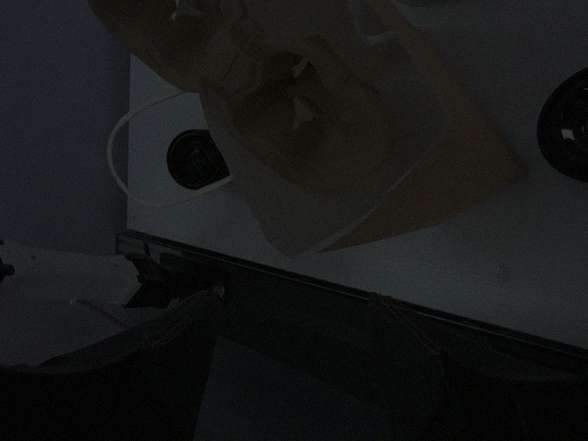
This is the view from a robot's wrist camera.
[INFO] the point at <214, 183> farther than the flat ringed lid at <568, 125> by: 29 centimeters
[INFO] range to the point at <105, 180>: 84 centimeters
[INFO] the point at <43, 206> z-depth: 74 centimeters
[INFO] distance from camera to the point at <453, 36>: 39 centimeters
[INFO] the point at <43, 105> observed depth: 72 centimeters
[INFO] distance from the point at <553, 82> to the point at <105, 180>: 85 centimeters
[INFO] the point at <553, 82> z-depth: 34 centimeters
